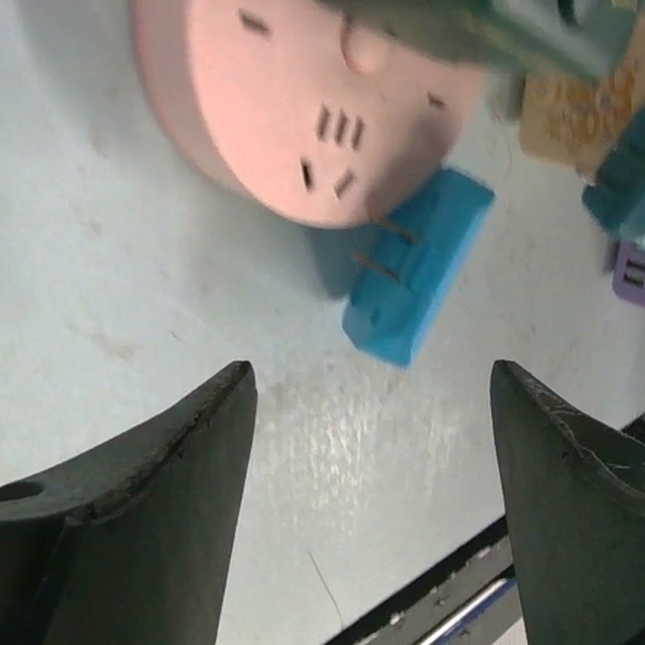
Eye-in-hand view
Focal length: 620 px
What's the end-to-end length of the plug at column 431, row 228 in cm? Roughly is fine.
Answer:
It's 6 centimeters long.
Give me the range from the camera to the pink round socket at column 308, row 109. Give it in cm. Roughly is fine.
Answer:
I'd say 16 centimeters.
What's the range from the camera to the plug at column 431, row 228 in cm? Roughly is fine.
Answer:
The camera is 19 centimeters from the plug at column 431, row 228.
